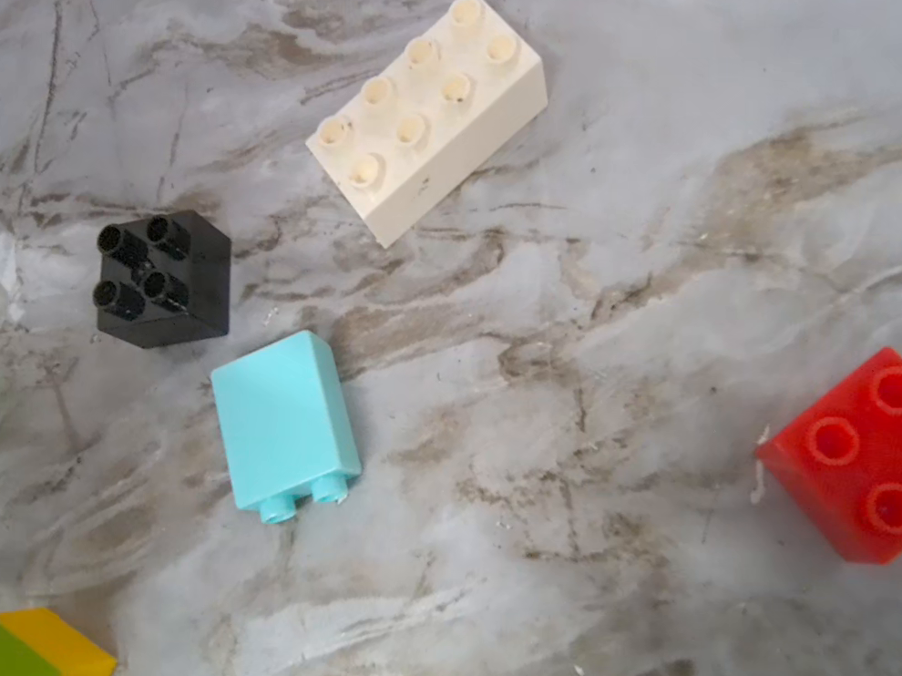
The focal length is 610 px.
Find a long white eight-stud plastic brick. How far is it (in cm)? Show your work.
Position in the image: (425, 114)
Endpoints: (343, 195), (520, 36)
Apparent size = √((520 - 343)² + (195 - 36)²) = 238 px
Actual size ≈ 6.3 cm
Distance = focal length · actual size / apparent size = 610 · 6.3 / 238 = 16.1 cm
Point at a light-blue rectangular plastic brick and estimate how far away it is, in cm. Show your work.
Position in the image: (284, 421)
Endpoints: (263, 348), (302, 498)
Apparent size = √((302 - 263)² + (498 - 348)²) = 155 px
Actual size ≈ 4.1 cm
Distance = focal length · actual size / apparent size = 610 · 4.1 / 155 = 16.1 cm
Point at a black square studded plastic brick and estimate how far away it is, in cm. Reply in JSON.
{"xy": [166, 280], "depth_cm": 17.3}
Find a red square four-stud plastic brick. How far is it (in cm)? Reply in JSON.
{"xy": [881, 455], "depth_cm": 12.8}
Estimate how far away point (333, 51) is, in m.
0.207
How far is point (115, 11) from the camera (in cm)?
23.4
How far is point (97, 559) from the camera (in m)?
0.188
